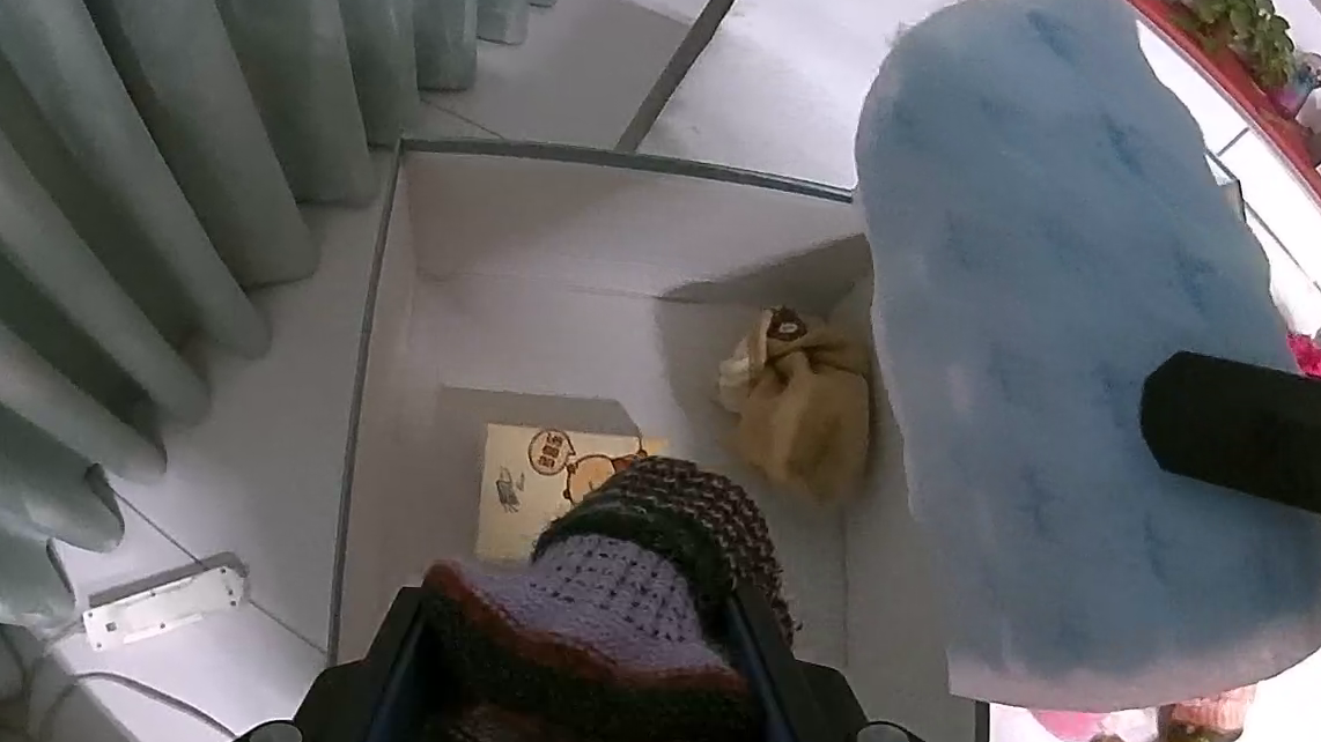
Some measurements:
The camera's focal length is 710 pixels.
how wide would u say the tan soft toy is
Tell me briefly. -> About 2.6 in.
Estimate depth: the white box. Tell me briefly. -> Close to 8.9 in.
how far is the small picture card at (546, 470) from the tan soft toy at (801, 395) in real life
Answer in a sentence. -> That's roughly 4.1 in.
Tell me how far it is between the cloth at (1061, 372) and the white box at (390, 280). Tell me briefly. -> 7.7 in
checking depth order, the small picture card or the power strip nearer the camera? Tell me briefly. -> the small picture card
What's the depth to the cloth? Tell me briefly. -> 3.9 in or so.
